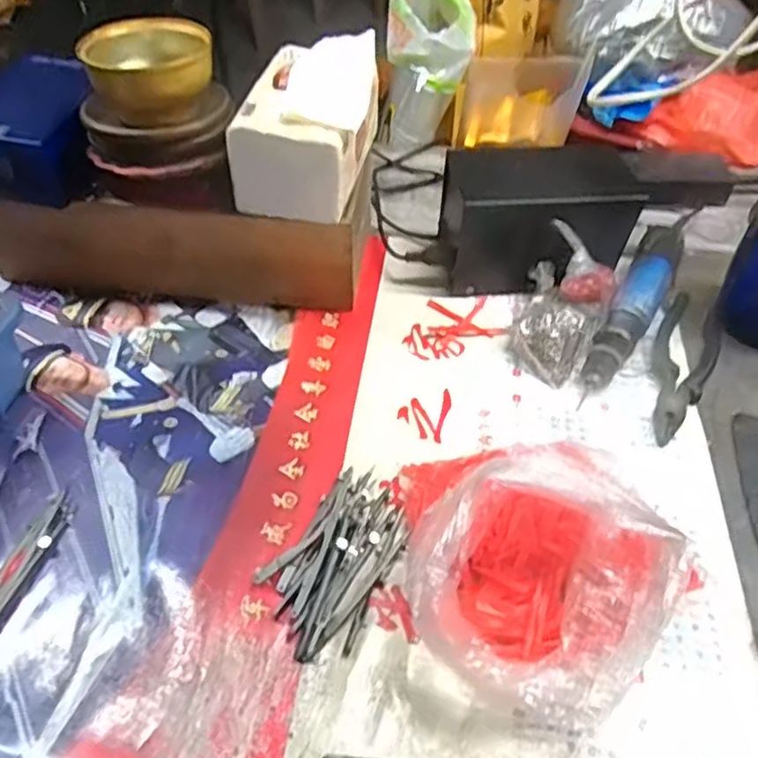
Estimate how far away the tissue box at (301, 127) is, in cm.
57.2
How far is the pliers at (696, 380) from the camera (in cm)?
58.6
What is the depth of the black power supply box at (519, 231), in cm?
63.9
